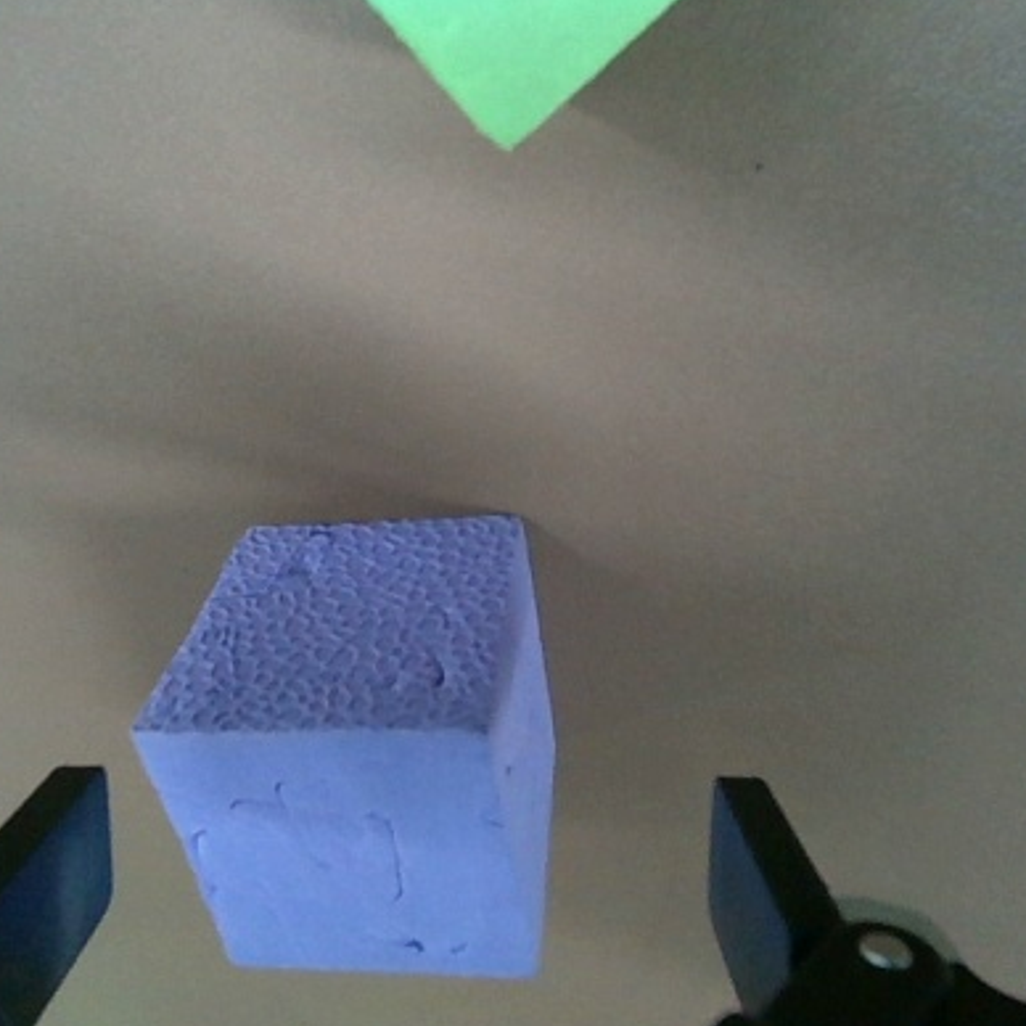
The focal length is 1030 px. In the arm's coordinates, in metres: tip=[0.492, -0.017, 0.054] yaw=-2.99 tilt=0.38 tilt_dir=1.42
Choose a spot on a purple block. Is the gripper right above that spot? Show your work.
Purple block: pixel (363, 773)
Where the gripper would land: (414, 816)
Offset right in the image ≈ -0.008 m
Offset up in the image ≈ 0.008 m
Image right, in the arm's axes = (cos(yaw), sin(yaw)) = (cos(-2.99), sin(-2.99)) = (-0.989, -0.151)
Image up, in the arm's axes = (-sin(yaw), cos(yaw)) = (0.151, -0.989)
Move = offset right * image right + offset up * image up = -0.008 * (-0.989, -0.151) + 0.008 * (0.151, -0.989) = (0.009, -0.007) m
New position = tip + move = (0.492, -0.017) + (0.009, -0.007) = (0.501, -0.024) m
Distance to move = sqrt(0.009^2 + (-0.007)^2) = 0.011 m
Lined up (within 0.02 m)? 0.011 < 0.02, so yes
